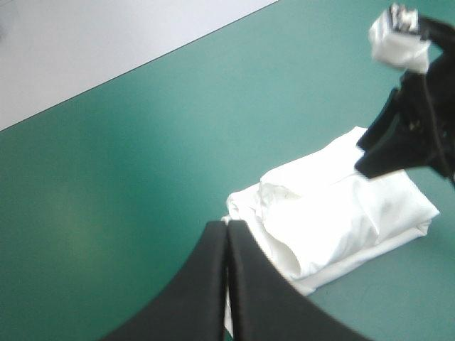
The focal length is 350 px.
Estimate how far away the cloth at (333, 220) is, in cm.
42.4
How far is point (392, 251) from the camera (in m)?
0.421
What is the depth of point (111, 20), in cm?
67.0
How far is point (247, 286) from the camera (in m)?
0.077
